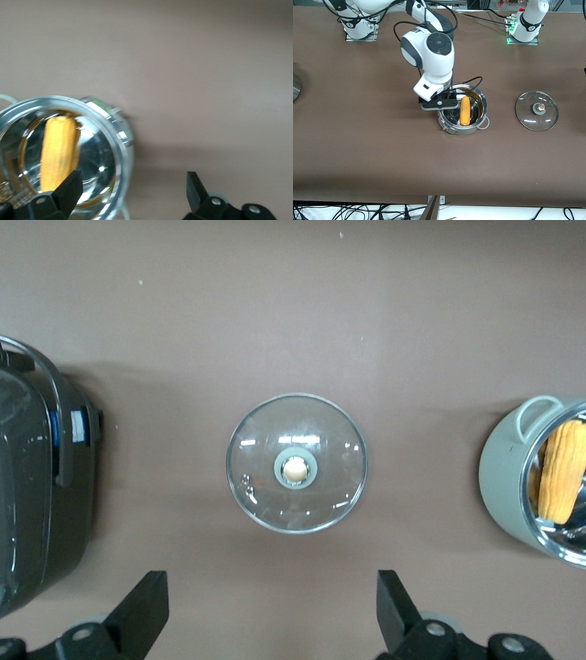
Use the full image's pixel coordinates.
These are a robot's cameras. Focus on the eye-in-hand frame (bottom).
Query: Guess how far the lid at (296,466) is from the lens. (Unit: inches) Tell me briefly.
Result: Roughly 21.9 inches from the viewpoint.
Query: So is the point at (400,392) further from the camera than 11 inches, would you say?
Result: Yes
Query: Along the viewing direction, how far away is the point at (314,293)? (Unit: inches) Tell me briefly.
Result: Around 23.1 inches.
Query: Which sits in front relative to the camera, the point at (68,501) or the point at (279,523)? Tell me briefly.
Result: Should be the point at (68,501).
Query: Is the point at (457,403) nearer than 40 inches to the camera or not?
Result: Yes
